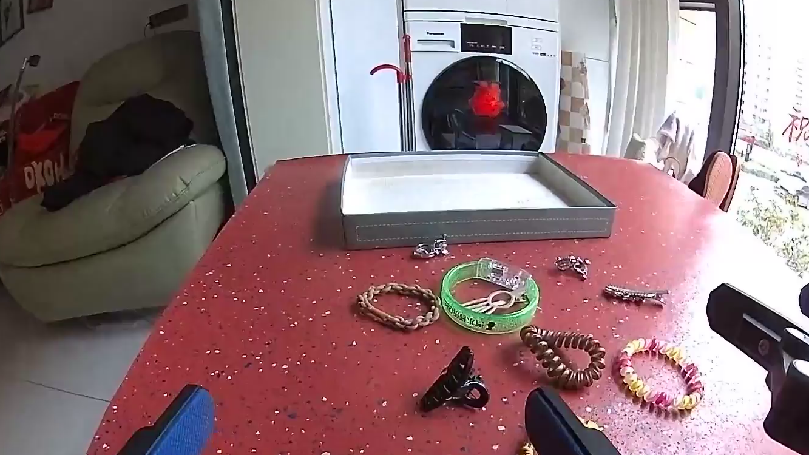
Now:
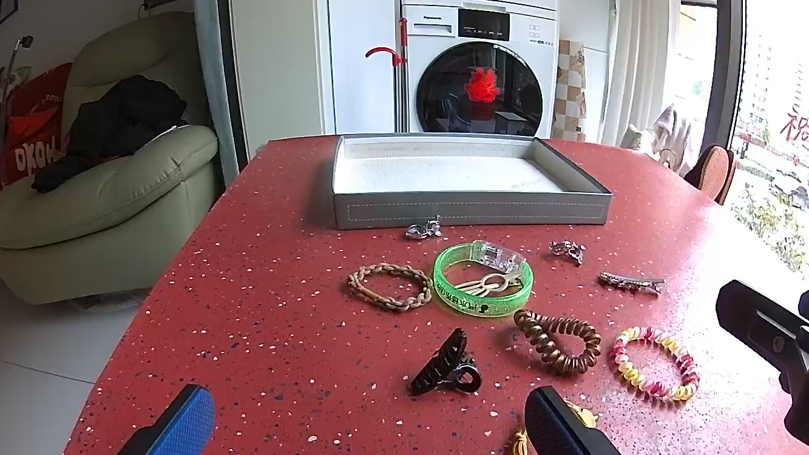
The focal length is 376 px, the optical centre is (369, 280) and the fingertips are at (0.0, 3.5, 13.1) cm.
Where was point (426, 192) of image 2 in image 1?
[433, 211]
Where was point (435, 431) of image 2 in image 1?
[444, 446]
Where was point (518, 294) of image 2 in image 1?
[524, 310]
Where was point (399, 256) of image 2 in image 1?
[407, 276]
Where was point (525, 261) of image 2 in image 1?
[531, 277]
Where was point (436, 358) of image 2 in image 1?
[444, 375]
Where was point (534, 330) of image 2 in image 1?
[540, 345]
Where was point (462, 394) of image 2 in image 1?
[471, 409]
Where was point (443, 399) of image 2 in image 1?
[452, 415]
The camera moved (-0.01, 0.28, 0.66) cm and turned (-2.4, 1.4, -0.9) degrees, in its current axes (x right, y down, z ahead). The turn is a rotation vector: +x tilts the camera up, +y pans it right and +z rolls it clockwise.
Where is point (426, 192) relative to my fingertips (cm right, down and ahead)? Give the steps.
Same point in image 1: (433, 211)
Lens distortion: small
Without the rotation = (433, 211) rotated by (2.4, -1.4, 0.9) degrees = (425, 196)
Disparity in y = 196 − 192 = 4 px, too small to triangulate
Depth ≈ 32.5 cm
Right of the camera ≈ 5.1 cm
Down from the camera ≈ -7.8 cm
From the fingertips = (right, down, depth) − fingertips = (5.1, -7.8, 32.5) − (0.0, 3.5, 13.1) = (5.1, -11.3, 19.4) cm
Would the fingertips close on that exact spot? no
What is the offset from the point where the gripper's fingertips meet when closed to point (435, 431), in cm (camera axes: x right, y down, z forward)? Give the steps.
Same point in image 1: (444, 446)
Lens distortion: small
Without the rotation = (444, 446) rotated by (2.4, -1.4, 0.9) degrees = (431, 428)
Disparity in x = 431 − 435 = -4 px, too small to triangulate
Depth ≈ 17.9 cm
Right of the camera ≈ 3.4 cm
Down from the camera ≈ 7.7 cm
From the fingertips = (right, down, depth) − fingertips = (3.4, 7.7, 17.9) − (0.0, 3.5, 13.1) = (3.4, 4.2, 4.8) cm
Would the fingertips close on that exact spot? no
